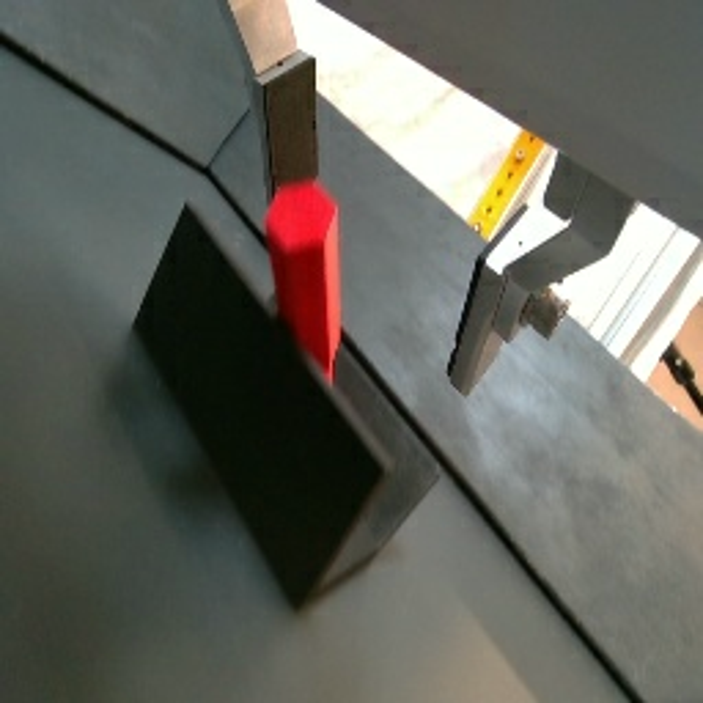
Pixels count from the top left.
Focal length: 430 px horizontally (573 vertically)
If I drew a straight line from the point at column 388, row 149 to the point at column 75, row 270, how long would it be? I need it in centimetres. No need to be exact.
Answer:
roughly 48 cm
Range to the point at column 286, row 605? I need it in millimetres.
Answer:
roughly 139 mm
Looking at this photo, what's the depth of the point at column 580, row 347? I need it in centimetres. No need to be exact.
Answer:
roughly 42 cm
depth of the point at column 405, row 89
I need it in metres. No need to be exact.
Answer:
roughly 0.59 m
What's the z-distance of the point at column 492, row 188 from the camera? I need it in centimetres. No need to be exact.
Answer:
roughly 53 cm
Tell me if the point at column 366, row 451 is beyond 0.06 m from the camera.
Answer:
yes
